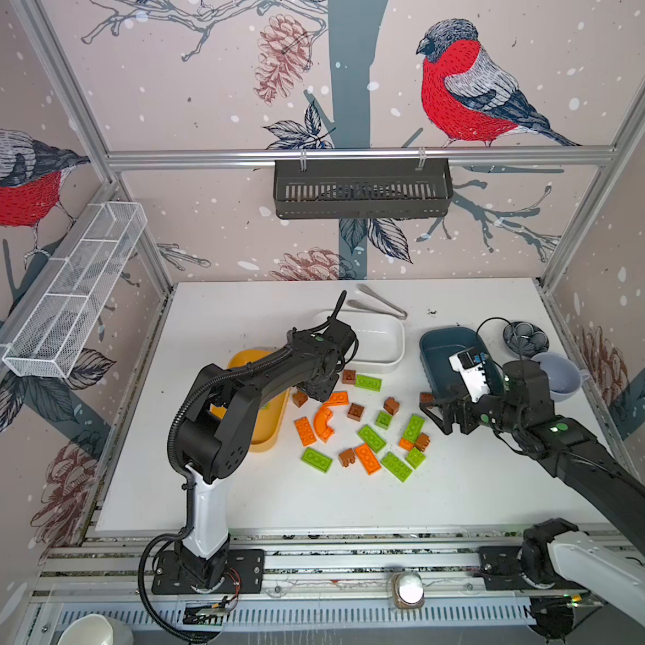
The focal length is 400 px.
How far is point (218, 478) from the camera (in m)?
0.533
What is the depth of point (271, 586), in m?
0.732
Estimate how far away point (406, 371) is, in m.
1.035
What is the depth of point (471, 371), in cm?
72.7
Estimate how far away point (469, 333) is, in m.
1.047
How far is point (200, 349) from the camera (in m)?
1.095
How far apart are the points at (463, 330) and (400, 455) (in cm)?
36.9
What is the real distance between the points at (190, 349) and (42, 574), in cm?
54.6
